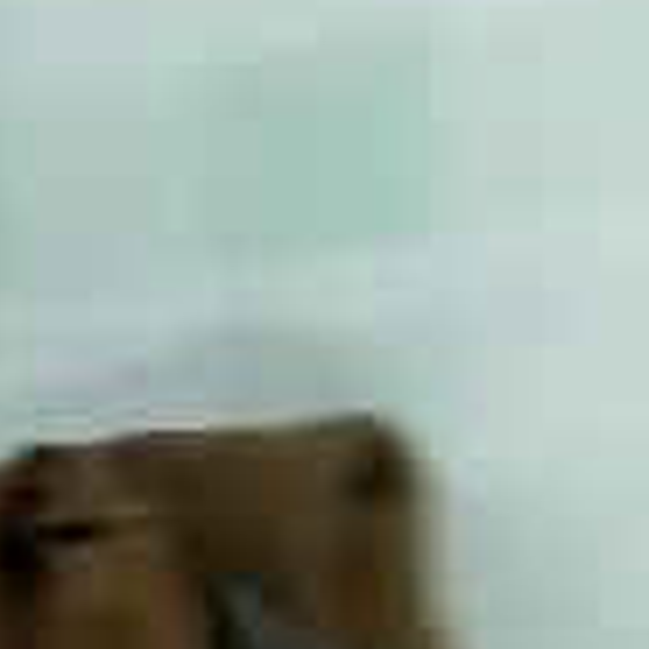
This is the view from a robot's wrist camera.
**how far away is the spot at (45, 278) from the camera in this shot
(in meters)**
0.302

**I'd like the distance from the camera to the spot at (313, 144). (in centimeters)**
30.2

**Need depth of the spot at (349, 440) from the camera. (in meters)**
0.280

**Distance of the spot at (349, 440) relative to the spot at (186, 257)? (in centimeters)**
4.8

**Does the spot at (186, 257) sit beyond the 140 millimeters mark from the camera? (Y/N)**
Y

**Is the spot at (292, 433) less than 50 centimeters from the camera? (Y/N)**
Y

